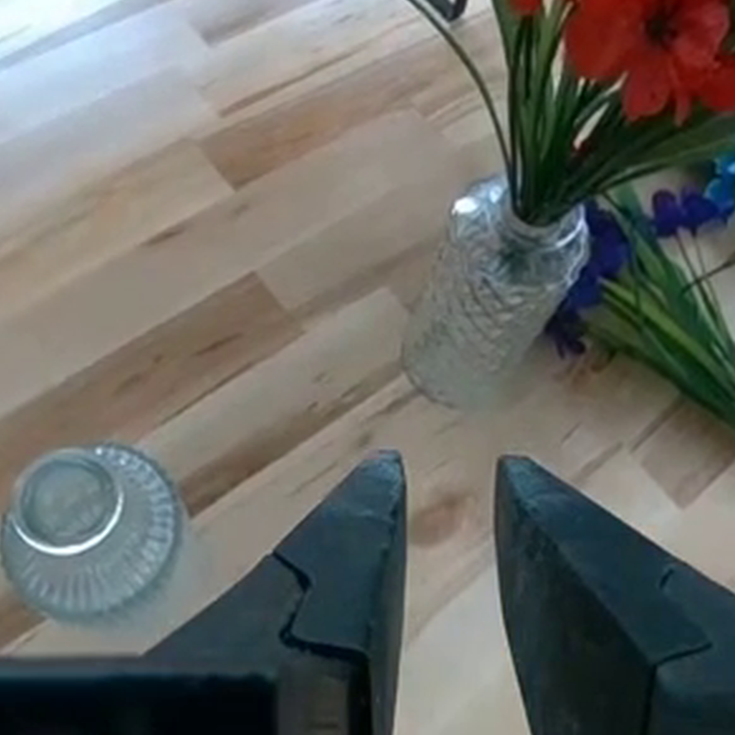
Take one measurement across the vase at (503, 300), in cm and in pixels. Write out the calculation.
Actual size ≈ 4.7 cm
Edge pixels: (433, 274), (549, 318)
Apparent size = √((549 - 433)² + (318 - 274)²) = 124 px
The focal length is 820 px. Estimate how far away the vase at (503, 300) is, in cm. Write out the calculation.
Distance = focal length × actual size / apparent size = 820 × 4.7 / 124 = 31.1 cm
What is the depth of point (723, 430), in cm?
40.7
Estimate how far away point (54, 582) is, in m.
0.254
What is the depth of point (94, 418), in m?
0.367
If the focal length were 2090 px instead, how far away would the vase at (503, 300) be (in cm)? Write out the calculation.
Distance = focal length × actual size / apparent size = 2090 × 4.7 / 124 = 79.2 cm
